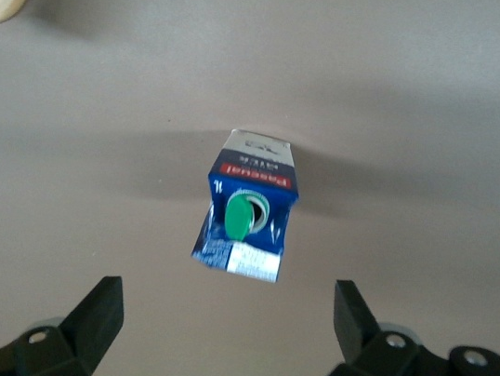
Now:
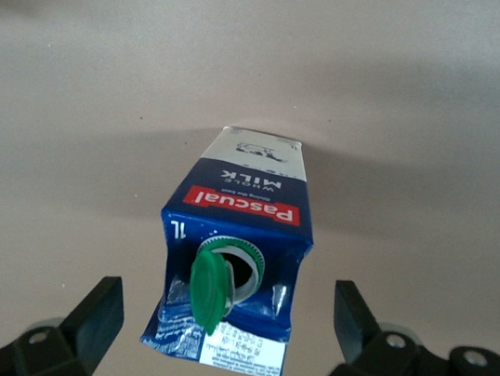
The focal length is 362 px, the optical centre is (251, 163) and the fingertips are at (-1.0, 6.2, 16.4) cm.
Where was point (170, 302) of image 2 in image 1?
[211, 229]
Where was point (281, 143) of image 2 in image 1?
[275, 143]
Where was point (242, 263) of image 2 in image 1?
[256, 206]
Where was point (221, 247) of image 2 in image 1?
[244, 196]
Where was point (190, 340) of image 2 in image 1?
[222, 255]
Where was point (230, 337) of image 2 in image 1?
[246, 254]
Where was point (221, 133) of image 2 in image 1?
[231, 134]
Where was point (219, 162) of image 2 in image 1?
[236, 151]
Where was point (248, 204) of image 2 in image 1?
[259, 175]
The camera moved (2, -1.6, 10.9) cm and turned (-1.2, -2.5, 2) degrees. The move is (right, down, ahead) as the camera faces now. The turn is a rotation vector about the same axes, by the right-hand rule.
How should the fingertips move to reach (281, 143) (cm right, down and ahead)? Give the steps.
In image 1: (275, 143)
Lens distortion: small
With the camera's turn undone = (275, 143) rotated by (1.2, 2.5, -2) degrees = (290, 134)
Parallax in x = 290 - 281 = 9 px, too small to triangulate
Estimated depth: about 31.3 cm
Right of the camera = (x - centre x) * depth / focal length = (281 - 251) * 31.3 / 362 = 2.6 cm
Down from the camera = (y - centre y) * depth / focal length = (143 - 163) * 31.3 / 362 = -1.7 cm
From the fingertips = (right, down, depth) - fingertips = (2.6, -1.7, 31.3) - (-1.0, 6.2, 16.4) = (3.6, -7.9, 14.9) cm
Would the fingertips close on that exact spot? no
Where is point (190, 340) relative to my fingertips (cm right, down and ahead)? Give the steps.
In image 1: (222, 255)
Lens distortion: small
With the camera's turn undone = (222, 255) rotated by (1.2, 2.5, -2) degrees = (241, 247)
Parallax in y = 247 - 340 = -93 px
Pixels from centre = 247 - 163 = 84 px
Depth = (focal length * move down - pixels from centre * move ahead) / parallax = (362 * (-1.6) - 84 * 10.9) / (-93) = (-579.2 - 915.6) / (-93) = -1494.8 / (-93) = 16.1 cm
Right of the camera = (x - centre x) * depth / focal length = (190 - 251) * 16.1 / 362 = -2.7 cm
Down from the camera = (y - centre y) * depth / focal length = (340 - 163) * 16.1 / 362 = 7.9 cm
From the fingertips = (right, down, depth) - fingertips = (-2.7, 7.9, 16.1) - (-1.0, 6.2, 16.4) = (-1.7, 1.7, -0.3) cm
Would the fingertips close on that exact spot? maybe
